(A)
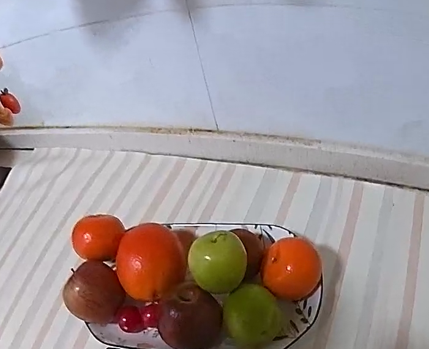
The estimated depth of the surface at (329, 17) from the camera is 0.357 metres.
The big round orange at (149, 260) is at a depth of 0.368 metres.
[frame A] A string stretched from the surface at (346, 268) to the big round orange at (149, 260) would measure 0.213 metres.
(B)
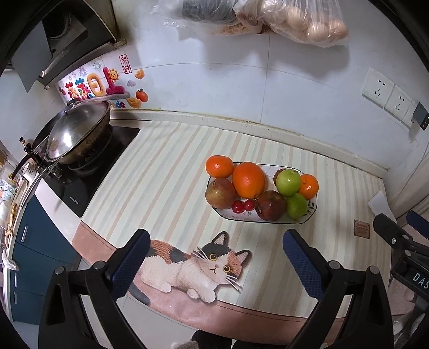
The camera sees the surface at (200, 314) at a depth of 0.260 metres.
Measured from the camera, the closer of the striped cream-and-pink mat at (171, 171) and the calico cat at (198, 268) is the calico cat.
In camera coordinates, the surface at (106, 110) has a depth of 0.426 metres.
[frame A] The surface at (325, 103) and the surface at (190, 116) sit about 0.196 metres from each other.
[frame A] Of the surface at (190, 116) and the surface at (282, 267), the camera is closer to the surface at (282, 267).
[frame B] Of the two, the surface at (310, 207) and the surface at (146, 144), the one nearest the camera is the surface at (310, 207).
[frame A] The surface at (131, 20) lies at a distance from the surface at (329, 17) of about 0.242 metres.
